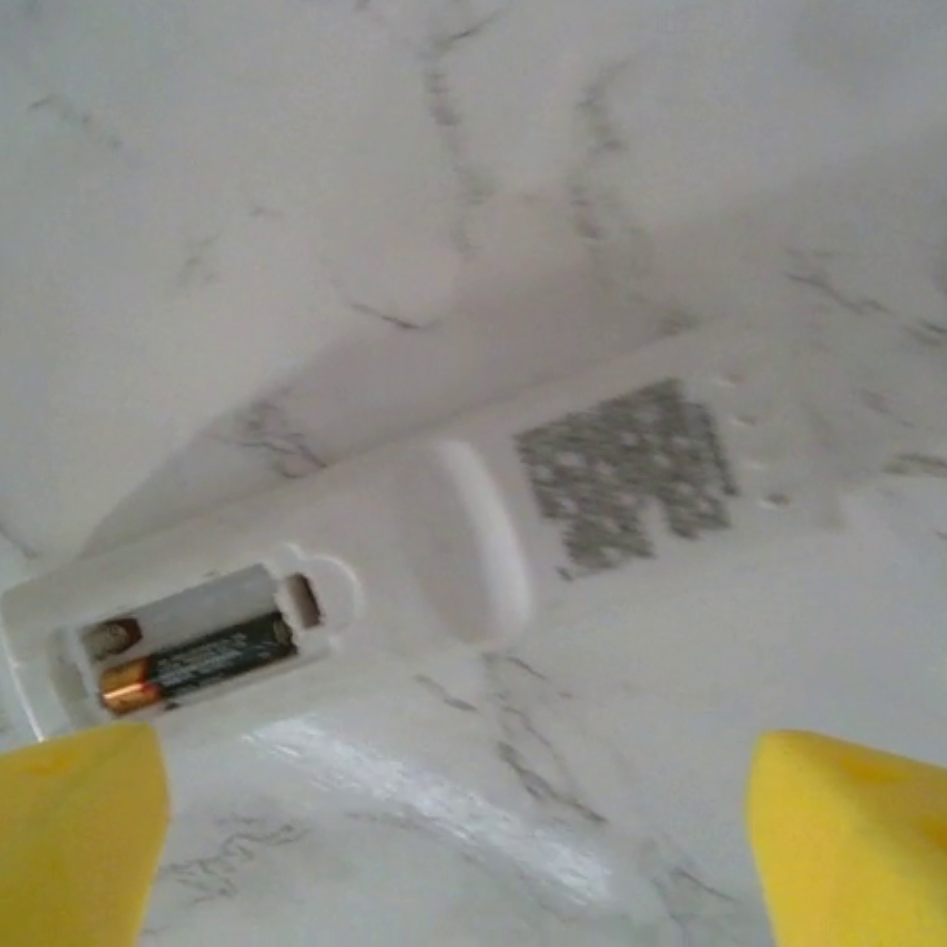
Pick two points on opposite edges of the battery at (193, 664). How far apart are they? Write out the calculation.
Actual span: about 4.6 cm
Edges: (99, 698), (290, 631)
Apparent span = sqrt((290 - 99)^2 + (698 - 631)^2) = 202 px
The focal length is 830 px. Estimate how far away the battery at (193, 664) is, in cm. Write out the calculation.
Depth = focal length * actual span / apparent span = 830 * 4.6 / 202 = 18.9 cm
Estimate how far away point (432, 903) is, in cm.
19.6
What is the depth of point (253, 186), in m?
0.190
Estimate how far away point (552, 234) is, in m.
0.183
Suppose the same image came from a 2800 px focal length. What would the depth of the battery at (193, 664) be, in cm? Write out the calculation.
Depth = focal length * actual span / apparent span = 2800 * 4.6 / 202 = 63.8 cm
